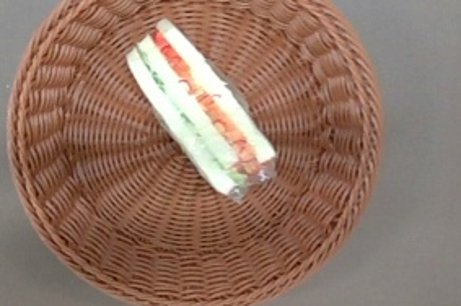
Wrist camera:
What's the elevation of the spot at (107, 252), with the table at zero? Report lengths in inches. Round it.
1
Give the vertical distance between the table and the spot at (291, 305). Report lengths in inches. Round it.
0
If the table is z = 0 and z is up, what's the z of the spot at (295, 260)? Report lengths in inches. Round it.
2
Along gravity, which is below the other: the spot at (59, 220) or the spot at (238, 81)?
spot at (238, 81)
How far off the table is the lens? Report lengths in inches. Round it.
21
